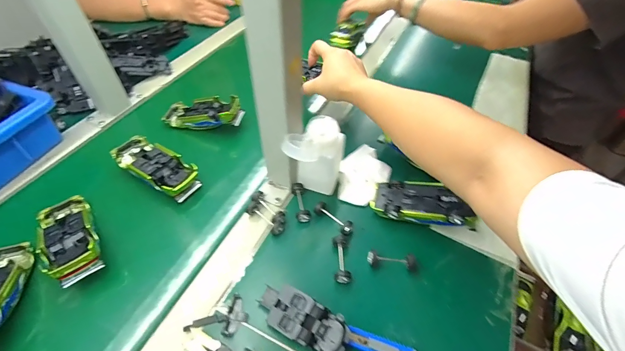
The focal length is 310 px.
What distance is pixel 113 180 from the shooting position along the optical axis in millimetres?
539

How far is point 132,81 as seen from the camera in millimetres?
576

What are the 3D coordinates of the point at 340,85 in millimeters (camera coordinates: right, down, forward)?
(41, -130, 451)

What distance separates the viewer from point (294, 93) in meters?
0.345

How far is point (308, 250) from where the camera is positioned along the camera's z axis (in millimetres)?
397

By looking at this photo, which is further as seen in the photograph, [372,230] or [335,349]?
[372,230]

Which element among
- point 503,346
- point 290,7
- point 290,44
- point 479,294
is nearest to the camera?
point 290,7

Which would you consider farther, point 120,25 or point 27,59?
point 120,25

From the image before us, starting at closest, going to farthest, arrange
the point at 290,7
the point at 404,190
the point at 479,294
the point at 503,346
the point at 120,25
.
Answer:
the point at 290,7 → the point at 503,346 → the point at 479,294 → the point at 404,190 → the point at 120,25

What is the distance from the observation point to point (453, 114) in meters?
0.320

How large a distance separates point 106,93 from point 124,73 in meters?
0.083

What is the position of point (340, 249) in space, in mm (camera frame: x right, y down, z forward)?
(35, 91, 384)

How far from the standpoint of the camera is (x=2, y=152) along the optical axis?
0.411 m

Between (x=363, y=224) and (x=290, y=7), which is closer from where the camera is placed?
(x=290, y=7)

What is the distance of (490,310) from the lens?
34.9 centimetres

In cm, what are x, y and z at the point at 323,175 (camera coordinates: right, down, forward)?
(1.5, -0.1, 41.6)

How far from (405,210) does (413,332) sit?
0.139 m

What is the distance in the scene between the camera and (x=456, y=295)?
14.30 inches

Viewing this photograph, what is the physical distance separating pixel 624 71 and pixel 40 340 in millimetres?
1027

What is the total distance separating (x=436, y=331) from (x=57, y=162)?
0.587m

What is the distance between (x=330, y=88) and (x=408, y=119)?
0.505 feet

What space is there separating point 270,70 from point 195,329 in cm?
27.1

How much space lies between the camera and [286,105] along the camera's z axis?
335 millimetres
